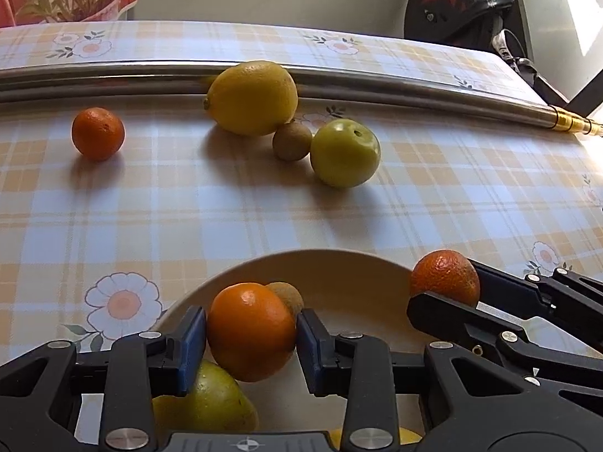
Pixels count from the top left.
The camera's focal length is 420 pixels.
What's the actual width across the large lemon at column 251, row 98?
2.4 inches

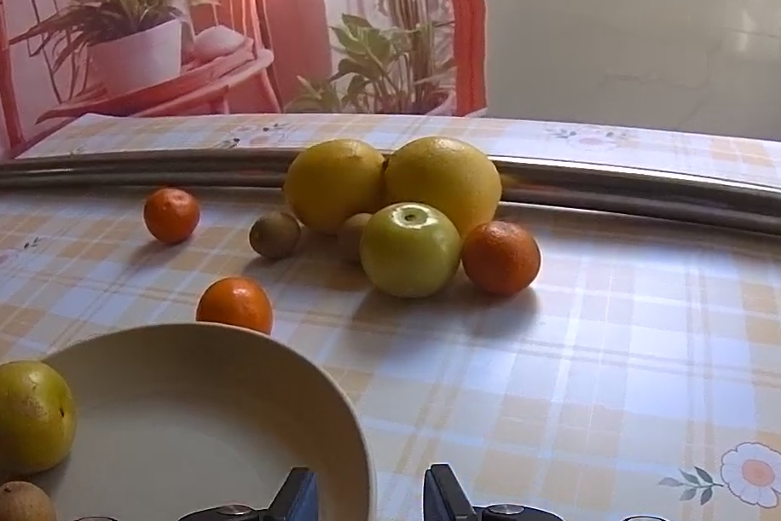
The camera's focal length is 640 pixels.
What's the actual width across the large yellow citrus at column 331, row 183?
2.3 inches

